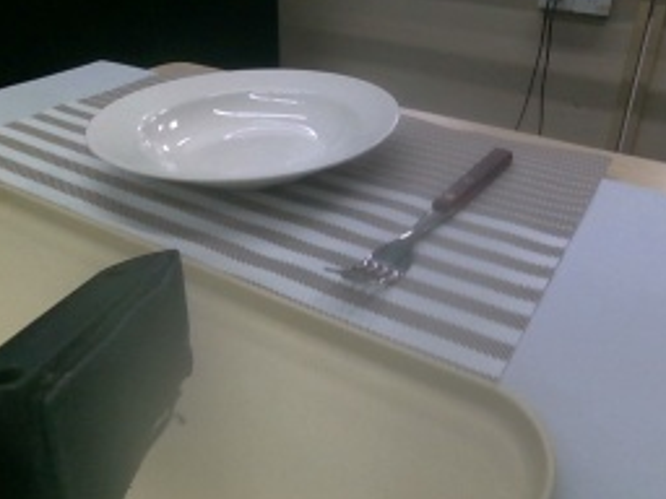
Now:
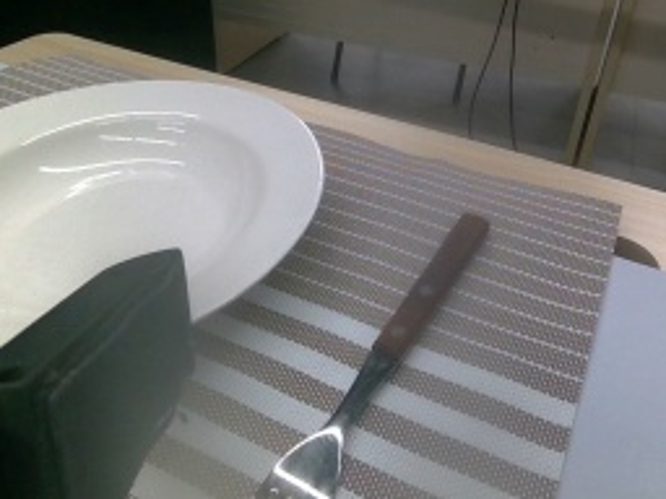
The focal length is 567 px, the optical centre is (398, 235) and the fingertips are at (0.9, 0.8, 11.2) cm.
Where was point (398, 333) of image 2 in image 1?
[450, 197]
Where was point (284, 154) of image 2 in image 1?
[372, 108]
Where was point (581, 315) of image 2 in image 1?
[575, 202]
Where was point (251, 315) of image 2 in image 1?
[347, 193]
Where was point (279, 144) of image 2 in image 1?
[370, 104]
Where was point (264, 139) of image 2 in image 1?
[359, 103]
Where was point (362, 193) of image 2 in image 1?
[424, 143]
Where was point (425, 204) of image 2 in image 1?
[467, 149]
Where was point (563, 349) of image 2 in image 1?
[561, 216]
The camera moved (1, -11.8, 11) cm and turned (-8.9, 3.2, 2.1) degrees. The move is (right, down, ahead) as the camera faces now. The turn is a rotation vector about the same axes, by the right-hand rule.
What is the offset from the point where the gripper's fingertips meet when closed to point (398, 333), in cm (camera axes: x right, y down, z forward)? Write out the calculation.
In image 1: (450, 197)
Lens distortion: small
Without the rotation = (450, 197) rotated by (8.9, -3.2, -2.1) degrees = (416, 106)
Parallax in y = 106 - 333 = -227 px
Pixels from centre = 106 - 235 = -129 px
Depth = (focal length * move down - pixels from centre * move ahead) / parallax = (567 * (-11.8) - (-129) * 11) / (-227) = (-6690.6 - (-1419)) / (-227) = -5271.6 / (-227) = 23.2 cm
Right of the camera = (x - centre x) * depth / focal length = (398 - 398) * 23.2 / 567 = 0.0 cm
Down from the camera = (y - centre y) * depth / focal length = (333 - 235) * 23.2 / 567 = 4.0 cm
From the fingertips = (right, down, depth) - fingertips = (0.0, 4.0, 23.2) - (0.9, 0.8, 11.2) = (-0.9, 3.2, 12.0) cm
Between the fingers? no
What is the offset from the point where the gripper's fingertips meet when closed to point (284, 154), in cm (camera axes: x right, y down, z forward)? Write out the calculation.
In image 1: (372, 108)
Lens distortion: small
Without the rotation = (372, 108) rotated by (8.9, -3.2, -2.1) degrees = (331, 12)
Parallax in y = 12 - 154 = -142 px
Pixels from centre = 12 - 235 = -223 px
Depth = (focal length * move down - pixels from centre * move ahead) / parallax = (567 * (-11.8) - (-223) * 11) / (-142) = (-6690.6 - (-2453)) / (-142) = -4237.6 / (-142) = 29.8 cm
Right of the camera = (x - centre x) * depth / focal length = (284 - 398) * 29.8 / 567 = -6.0 cm
Down from the camera = (y - centre y) * depth / focal length = (154 - 235) * 29.8 / 567 = -4.3 cm
From the fingertips = (right, down, depth) - fingertips = (-6.0, -4.3, 29.8) - (0.9, 0.8, 11.2) = (-6.9, -5.1, 18.6) cm
Between the fingers? no
